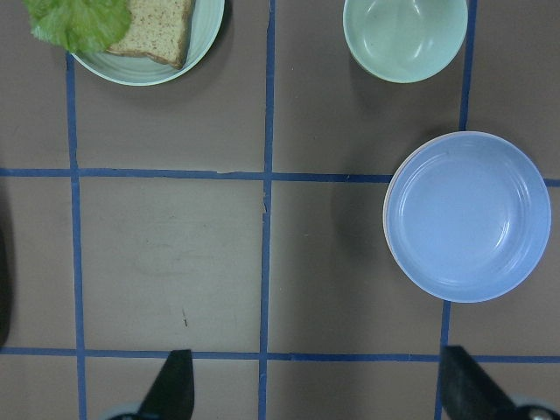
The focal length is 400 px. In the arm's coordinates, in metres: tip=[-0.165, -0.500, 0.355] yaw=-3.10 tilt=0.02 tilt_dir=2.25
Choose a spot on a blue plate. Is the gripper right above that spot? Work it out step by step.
Blue plate: at (467, 206)
Going straight down, the gripper lands at: (289, 222)
Offset right in the image ≈ 0.227 m
Offset up in the image ≈ 0.020 m
Image right, in the arm's axes = (cos(yaw), sin(yaw)) = (cos(-3.10), sin(-3.10)) = (-0.999, -0.042)
Image up, in the arm's axes = (-sin(yaw), cos(yaw)) = (0.042, -0.999)
Move = offset right × image right + offset up × image up = 0.227 × (-0.999, -0.042) + 0.020 × (0.042, -0.999) = (-0.226, -0.030) m
Target = tip + move = (-0.165, -0.500) + (-0.226, -0.030) = (-0.391, -0.530) m
Distance to move = √((-0.226)² + (-0.030)²) = 0.228 m
Lined up (within 0.02 m)? 0.228 ≥ 0.02, so no
